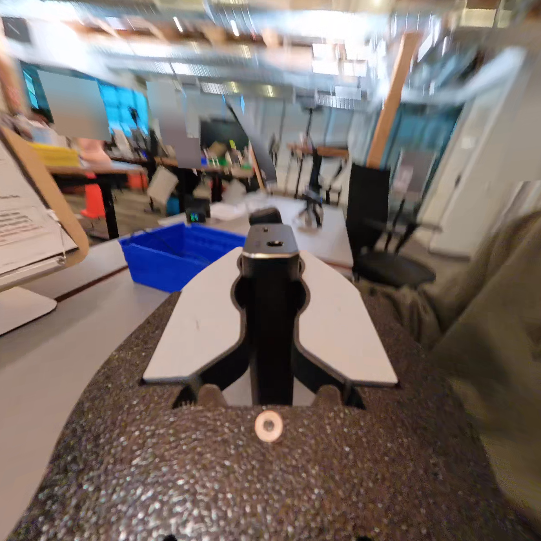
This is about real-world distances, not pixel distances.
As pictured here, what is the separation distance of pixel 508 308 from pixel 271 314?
0.342m

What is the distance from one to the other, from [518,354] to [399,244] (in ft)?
4.911

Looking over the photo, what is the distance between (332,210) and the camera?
170.0 centimetres

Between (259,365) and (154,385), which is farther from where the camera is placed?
(259,365)

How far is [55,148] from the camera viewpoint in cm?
148.0

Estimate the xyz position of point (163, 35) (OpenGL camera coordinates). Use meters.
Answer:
(-2.180, 4.758, -4.604)

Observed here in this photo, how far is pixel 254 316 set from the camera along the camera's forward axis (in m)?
0.107

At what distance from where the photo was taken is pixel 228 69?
487.1cm

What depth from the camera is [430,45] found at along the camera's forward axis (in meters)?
2.740

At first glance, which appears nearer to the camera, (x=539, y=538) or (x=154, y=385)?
(x=154, y=385)

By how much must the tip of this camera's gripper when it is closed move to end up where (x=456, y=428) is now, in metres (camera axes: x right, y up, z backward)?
(0.043, -0.047, 0.091)

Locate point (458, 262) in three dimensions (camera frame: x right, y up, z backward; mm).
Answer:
(2817, 121, -3410)

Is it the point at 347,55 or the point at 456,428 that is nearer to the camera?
the point at 456,428

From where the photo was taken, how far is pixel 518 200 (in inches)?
114.06

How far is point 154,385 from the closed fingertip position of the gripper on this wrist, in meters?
0.097

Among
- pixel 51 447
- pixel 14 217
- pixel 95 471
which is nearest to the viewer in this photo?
pixel 95 471

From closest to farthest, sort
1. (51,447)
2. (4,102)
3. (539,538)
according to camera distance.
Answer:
1. (539,538)
2. (51,447)
3. (4,102)

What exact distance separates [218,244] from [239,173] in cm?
391.9

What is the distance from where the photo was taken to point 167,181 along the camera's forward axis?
10.814 ft

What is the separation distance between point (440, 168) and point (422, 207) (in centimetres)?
68.9

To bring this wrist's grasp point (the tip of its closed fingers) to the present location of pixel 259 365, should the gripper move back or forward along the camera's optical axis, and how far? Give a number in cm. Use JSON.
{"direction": "back", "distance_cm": 2.6}

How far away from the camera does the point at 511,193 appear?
303.1cm

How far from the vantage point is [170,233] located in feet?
2.010

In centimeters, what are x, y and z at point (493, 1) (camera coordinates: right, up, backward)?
(229.8, 277.1, -233.6)

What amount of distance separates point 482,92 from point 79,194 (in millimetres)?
6764

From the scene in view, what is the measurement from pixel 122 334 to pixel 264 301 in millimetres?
385

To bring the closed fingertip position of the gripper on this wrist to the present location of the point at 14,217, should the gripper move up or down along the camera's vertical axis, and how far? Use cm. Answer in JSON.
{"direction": "up", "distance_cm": 6.9}
